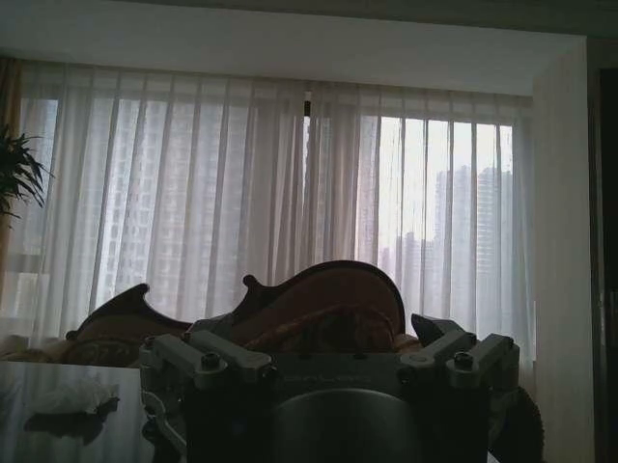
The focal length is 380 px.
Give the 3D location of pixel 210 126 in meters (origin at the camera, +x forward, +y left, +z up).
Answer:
(2.627, 0.662, 0.751)

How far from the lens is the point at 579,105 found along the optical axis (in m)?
1.835

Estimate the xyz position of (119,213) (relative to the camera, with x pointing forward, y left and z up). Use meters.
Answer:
(2.536, 1.260, 0.140)

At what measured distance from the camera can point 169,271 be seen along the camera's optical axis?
2.510m

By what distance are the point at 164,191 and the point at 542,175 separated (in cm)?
232.8

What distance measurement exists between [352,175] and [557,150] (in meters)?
1.208

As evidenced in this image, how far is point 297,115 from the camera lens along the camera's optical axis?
2.675 meters

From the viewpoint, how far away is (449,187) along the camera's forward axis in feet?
8.738

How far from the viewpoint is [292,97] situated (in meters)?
2.683

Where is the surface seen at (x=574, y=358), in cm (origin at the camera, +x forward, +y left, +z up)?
(178.7, -127.6, -59.2)

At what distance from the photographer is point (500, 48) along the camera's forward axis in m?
1.970

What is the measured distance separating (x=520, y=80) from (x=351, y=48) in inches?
43.70

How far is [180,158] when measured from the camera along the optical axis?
8.511ft

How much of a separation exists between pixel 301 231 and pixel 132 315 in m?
1.179

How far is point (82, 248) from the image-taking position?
2.511 metres

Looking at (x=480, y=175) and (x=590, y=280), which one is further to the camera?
(x=480, y=175)

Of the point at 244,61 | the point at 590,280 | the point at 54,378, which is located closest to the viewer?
the point at 54,378

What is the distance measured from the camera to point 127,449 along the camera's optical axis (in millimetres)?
370

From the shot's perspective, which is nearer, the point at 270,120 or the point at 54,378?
the point at 54,378

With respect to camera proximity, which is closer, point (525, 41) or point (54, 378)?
point (54, 378)

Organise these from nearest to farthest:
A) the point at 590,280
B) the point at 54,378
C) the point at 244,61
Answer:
the point at 54,378, the point at 590,280, the point at 244,61

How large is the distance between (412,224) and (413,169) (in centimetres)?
39.5

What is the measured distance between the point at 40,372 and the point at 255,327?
1284 millimetres
